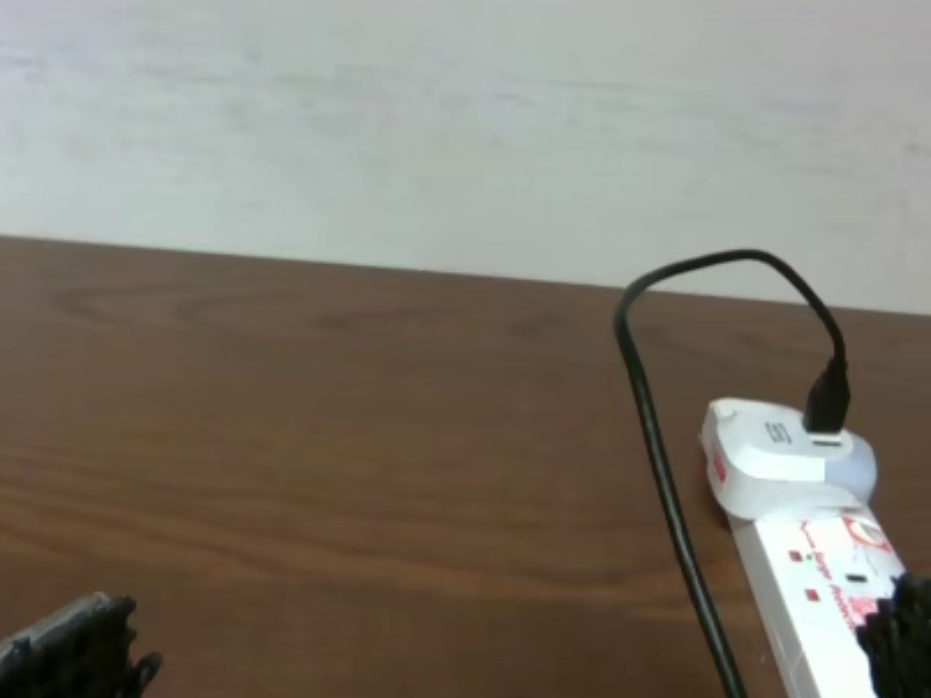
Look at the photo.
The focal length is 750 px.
Is the white adapter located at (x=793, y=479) inside 20 cm of the manipulator's finger tips?
Answer:
no
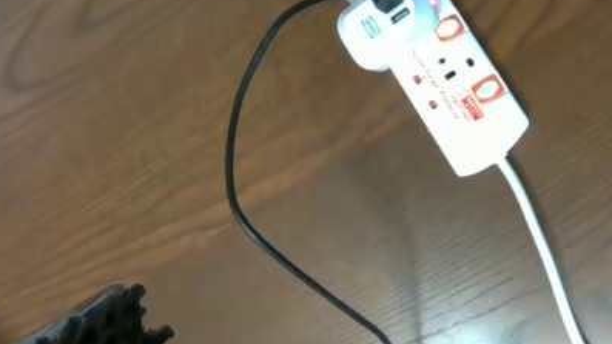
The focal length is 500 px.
Is the white adapter located at (x=410, y=37) inside 50 cm of the manipulator's finger tips?
Answer:
yes
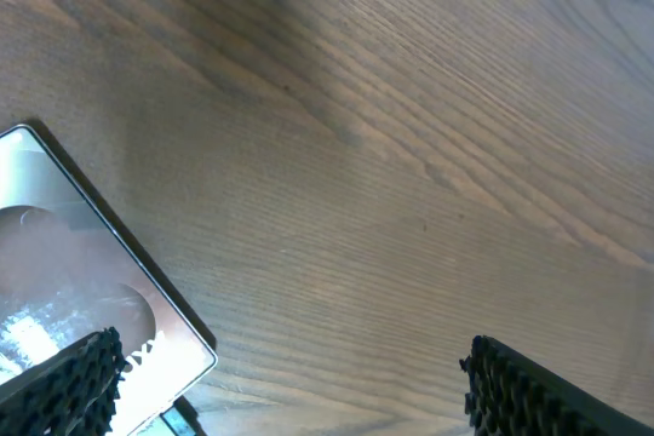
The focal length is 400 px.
Is the phone located at (x=27, y=262) inside 7.9 cm of the manipulator's finger tips?
Answer:
no
